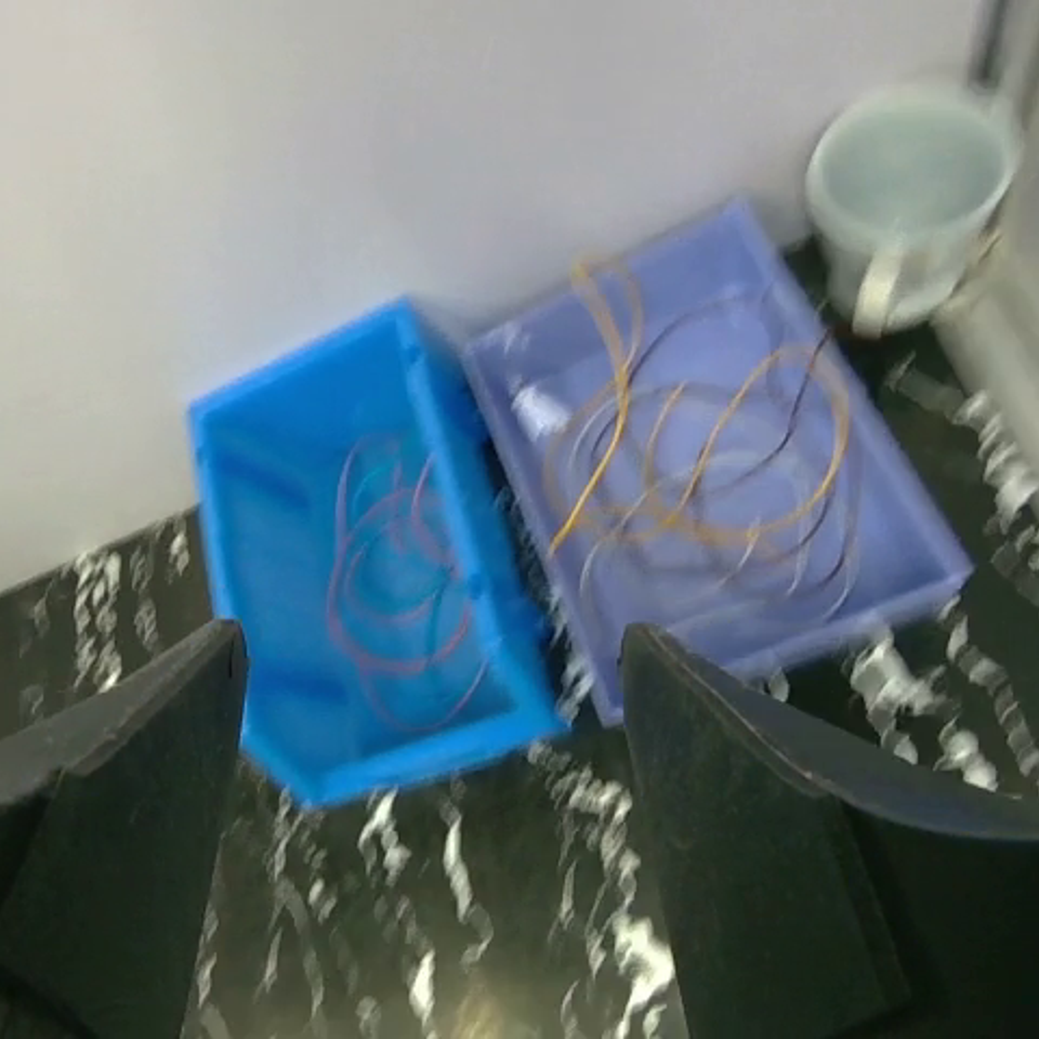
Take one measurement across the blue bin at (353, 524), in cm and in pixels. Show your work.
True size ≈ 24.7 cm
Opposite edges: (294, 354), (422, 779)
Size in pixels = √((422 - 294)² + (779 - 354)²) = 444 px
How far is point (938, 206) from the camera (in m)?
0.419
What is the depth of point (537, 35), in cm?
33.7
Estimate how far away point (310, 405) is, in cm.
51.8
